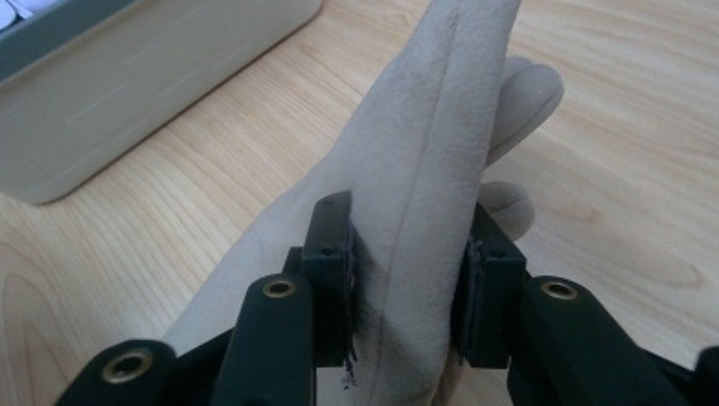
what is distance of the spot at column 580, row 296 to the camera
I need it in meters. 0.069 meters
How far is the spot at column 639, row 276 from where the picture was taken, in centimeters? 15.8 centimeters
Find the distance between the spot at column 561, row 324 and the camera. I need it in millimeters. 62 millimeters
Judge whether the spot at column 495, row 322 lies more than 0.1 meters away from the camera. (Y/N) N
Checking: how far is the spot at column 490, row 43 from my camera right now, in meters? 0.081 meters
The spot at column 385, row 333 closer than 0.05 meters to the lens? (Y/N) N
